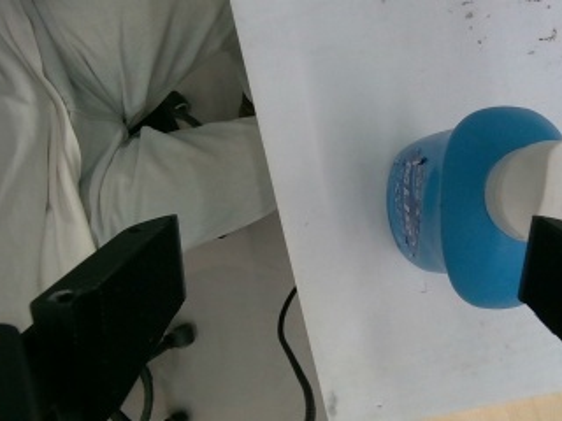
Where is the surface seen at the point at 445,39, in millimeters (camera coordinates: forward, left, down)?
(293, -131, -137)

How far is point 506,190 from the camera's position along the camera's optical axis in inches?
4.51

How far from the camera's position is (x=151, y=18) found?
0.467 metres

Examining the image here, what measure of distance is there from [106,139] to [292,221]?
0.289 m

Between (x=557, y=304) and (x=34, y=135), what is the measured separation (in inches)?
18.57

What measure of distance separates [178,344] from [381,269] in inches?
32.86

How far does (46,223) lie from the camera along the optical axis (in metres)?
0.430

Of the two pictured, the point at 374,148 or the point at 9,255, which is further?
the point at 9,255

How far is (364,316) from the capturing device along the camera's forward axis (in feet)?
1.017

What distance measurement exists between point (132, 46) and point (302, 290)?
364mm

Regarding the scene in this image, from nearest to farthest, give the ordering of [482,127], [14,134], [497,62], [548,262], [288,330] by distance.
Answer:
[548,262]
[482,127]
[497,62]
[14,134]
[288,330]

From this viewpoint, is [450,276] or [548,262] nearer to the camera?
[548,262]

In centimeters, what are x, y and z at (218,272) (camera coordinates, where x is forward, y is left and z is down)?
(105.0, 16.5, 16.8)

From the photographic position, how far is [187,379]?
1064 mm

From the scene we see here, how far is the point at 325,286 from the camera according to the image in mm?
313

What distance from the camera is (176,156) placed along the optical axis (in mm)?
470

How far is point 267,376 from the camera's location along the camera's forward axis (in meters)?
1.043

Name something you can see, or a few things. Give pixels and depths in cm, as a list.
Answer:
- blue bottle (462, 211): 13.8 cm
